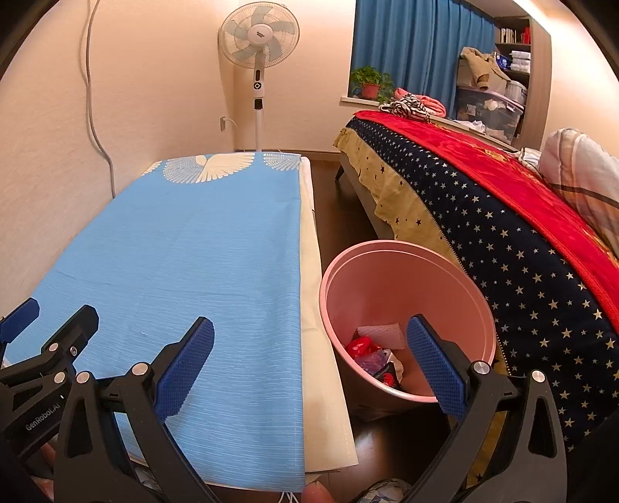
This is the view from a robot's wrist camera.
Looking through the camera, pixel (434,101) is about 139.7 cm away.
Judging by eye, pixel (286,100) is 136.1 cm from the camera.
In camera coordinates, pixel (234,262) has a depth of 29.0 cm.
From the lens, pixel (184,279) is about 26.2 cm away.
Comparing pixel (225,438) with pixel (387,395), the object at greater depth is pixel (387,395).
From the viewpoint of this photo, pixel (451,141) is 49.5 cm away.
